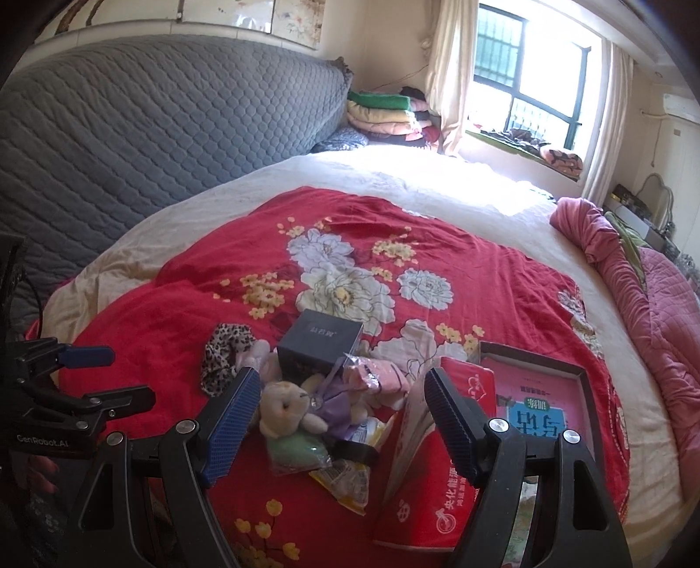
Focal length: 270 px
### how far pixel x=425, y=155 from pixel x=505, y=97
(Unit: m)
2.324

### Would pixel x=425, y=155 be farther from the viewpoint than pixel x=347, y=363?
Yep

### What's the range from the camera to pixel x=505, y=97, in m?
2.358

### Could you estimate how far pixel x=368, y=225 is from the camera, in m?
0.606

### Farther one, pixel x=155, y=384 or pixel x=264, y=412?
pixel x=155, y=384

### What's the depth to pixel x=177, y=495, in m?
0.041

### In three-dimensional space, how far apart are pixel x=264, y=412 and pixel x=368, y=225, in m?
0.476

